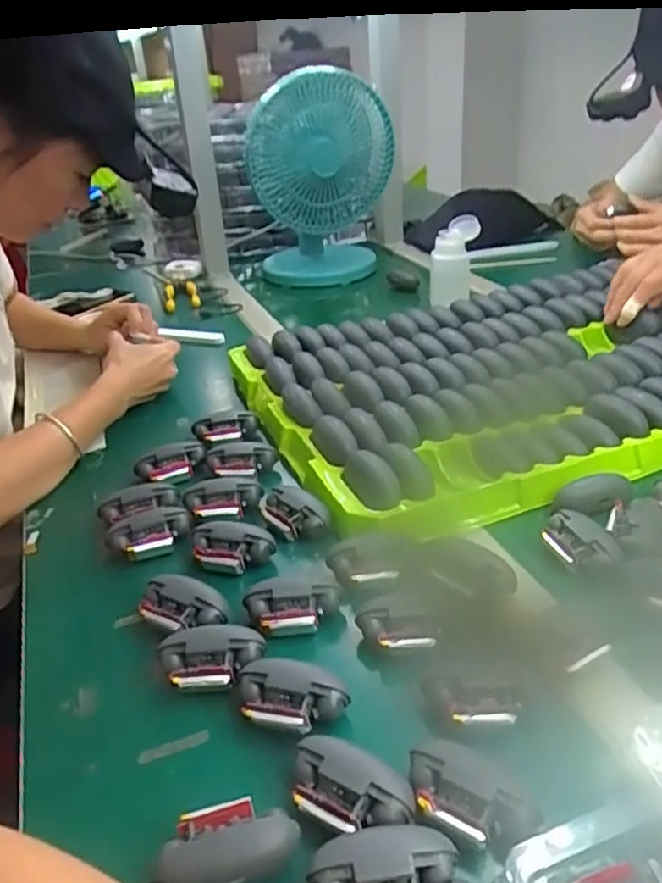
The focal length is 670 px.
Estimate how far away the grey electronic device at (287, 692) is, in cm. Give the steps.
Endpoints: (237, 683), (350, 703)
Physical size: about 6.5 cm
Size in pixels = sqrt((350 - 237)^2 + (703 - 683)^2) = 115 px
Distance from the camera = focal length * physical size / size in pixels = 670 * 6.5 / 115 = 37.9 cm
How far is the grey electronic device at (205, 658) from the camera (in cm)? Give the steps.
Endpoints: (158, 657), (265, 648)
Physical size: about 6.5 cm
Size in pixels = sqrt((265 - 158)^2 + (657 - 648)^2) = 107 px
Distance from the camera = focal length * physical size / size in pixels = 670 * 6.5 / 107 = 40.7 cm
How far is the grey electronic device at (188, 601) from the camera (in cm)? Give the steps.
Endpoints: (138, 605), (228, 605)
Physical size: about 6.0 cm
Size in pixels = 228 - 138 = 90 px
Distance from the camera = focal length * physical size / size in pixels = 670 * 6.0 / 90 = 44.7 cm
